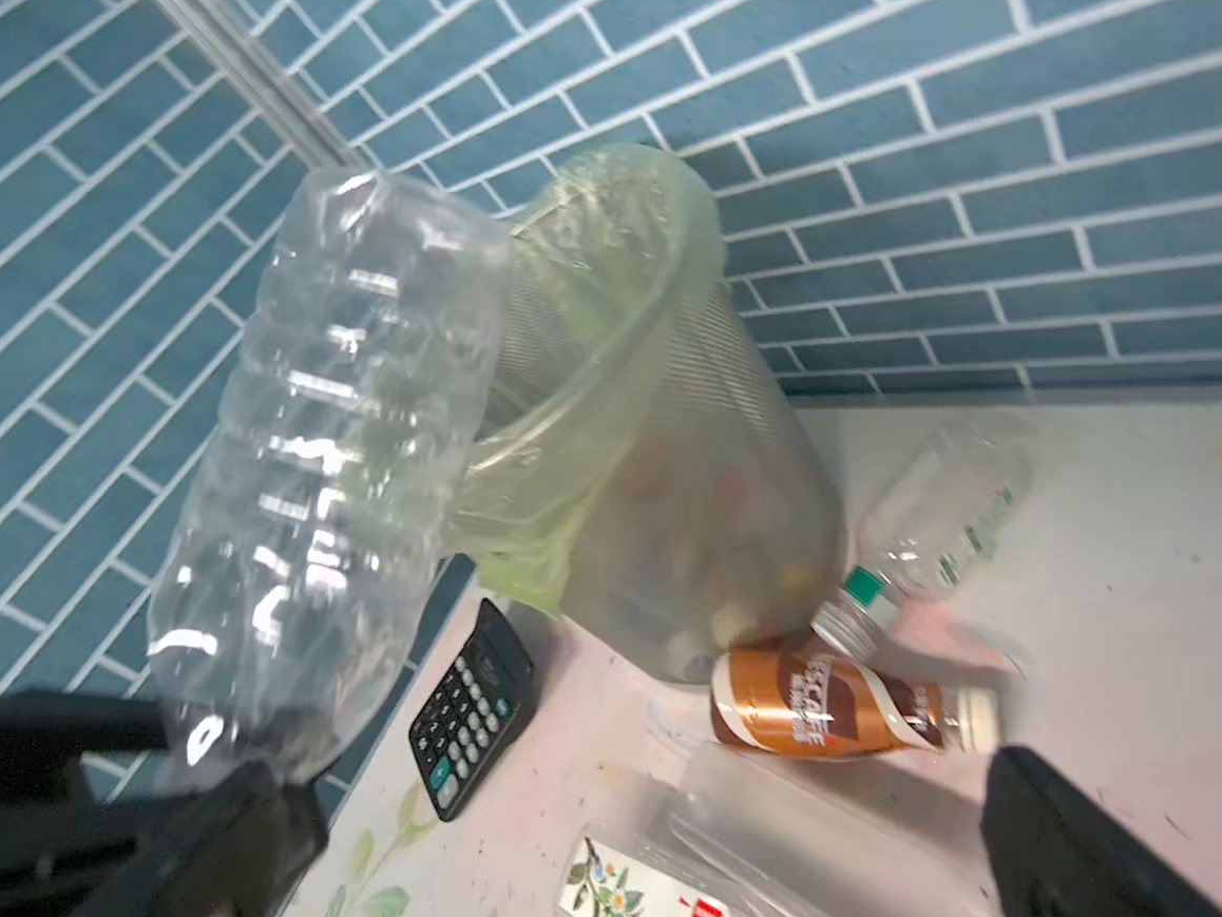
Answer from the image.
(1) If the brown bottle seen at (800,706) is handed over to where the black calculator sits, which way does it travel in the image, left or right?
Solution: left
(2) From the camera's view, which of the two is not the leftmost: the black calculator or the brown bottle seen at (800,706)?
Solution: the brown bottle
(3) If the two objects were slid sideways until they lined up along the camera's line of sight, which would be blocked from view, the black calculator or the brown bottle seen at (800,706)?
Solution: the black calculator
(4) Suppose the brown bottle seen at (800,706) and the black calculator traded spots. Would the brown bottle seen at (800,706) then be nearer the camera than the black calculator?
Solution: no
